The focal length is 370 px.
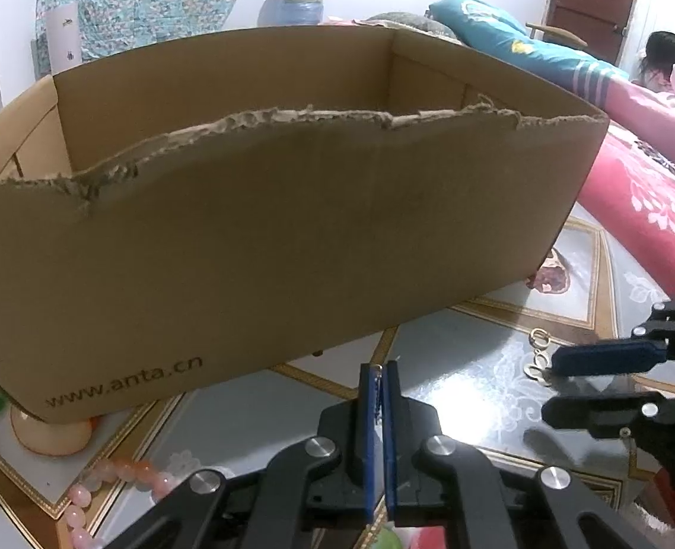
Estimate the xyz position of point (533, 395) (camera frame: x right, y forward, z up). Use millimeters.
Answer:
(92, 148, -57)

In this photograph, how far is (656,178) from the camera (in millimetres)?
298

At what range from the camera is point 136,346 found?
4.44 inches

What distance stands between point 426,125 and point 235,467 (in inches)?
5.35

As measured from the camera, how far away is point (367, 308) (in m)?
0.154

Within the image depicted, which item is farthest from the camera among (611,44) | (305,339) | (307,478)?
(611,44)

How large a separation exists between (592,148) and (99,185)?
0.199 m

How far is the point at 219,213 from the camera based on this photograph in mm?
93

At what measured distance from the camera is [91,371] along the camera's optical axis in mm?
110

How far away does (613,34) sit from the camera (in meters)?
1.611

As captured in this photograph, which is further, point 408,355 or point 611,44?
point 611,44

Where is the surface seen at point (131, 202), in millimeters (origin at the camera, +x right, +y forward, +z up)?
(-51, 78, 18)

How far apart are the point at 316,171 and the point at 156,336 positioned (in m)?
0.077

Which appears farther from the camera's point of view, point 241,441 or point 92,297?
point 241,441

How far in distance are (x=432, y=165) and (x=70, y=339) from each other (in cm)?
13.3

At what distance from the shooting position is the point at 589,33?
5.862ft

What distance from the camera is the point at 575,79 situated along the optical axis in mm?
517

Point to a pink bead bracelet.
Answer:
[117,482]
